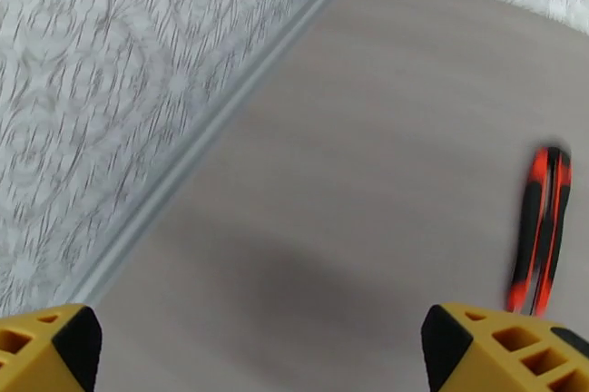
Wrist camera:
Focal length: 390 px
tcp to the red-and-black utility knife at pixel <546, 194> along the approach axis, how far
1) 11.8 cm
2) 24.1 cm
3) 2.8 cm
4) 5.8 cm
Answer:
1)
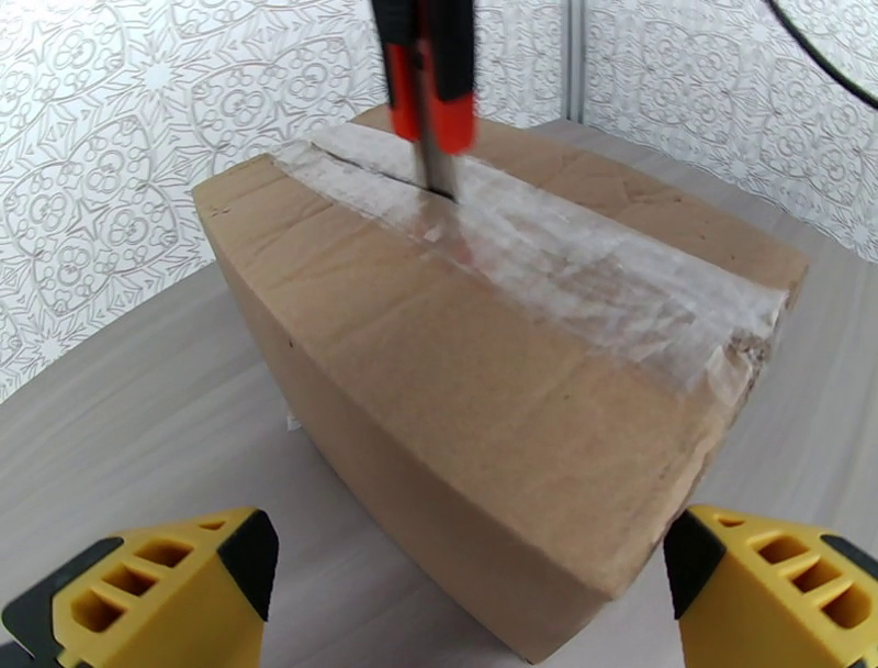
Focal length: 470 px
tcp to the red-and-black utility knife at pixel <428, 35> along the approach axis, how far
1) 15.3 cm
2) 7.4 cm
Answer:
2)
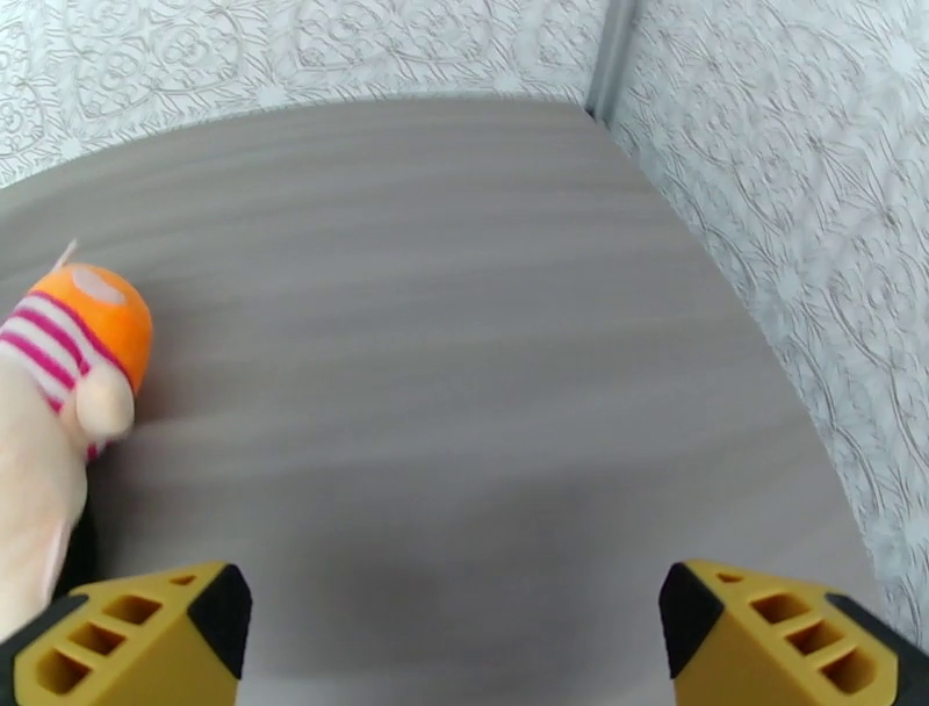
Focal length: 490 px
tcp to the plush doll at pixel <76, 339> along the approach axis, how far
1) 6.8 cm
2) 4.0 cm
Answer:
1)
